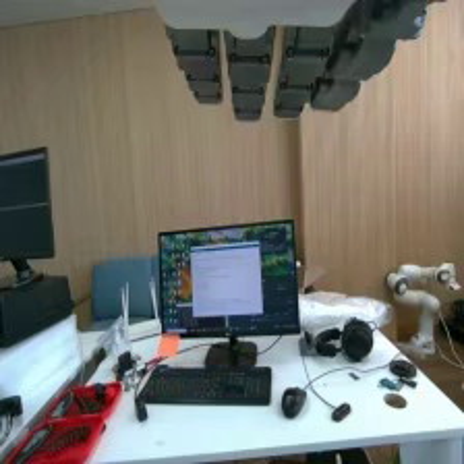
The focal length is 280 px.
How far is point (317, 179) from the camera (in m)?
2.586
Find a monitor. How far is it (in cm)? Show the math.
Position in the image: (233, 282)
Opposite edges: (162, 296), (297, 287)
Apparent span = √((297 − 162)² + (296 − 287)²) = 135 px
Actual span ≈ 52.5 cm
Depth = focal length × actual span / apparent span = 280 × 52.5 / 135 = 108.9 cm
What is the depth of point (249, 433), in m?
0.769
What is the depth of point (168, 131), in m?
2.748
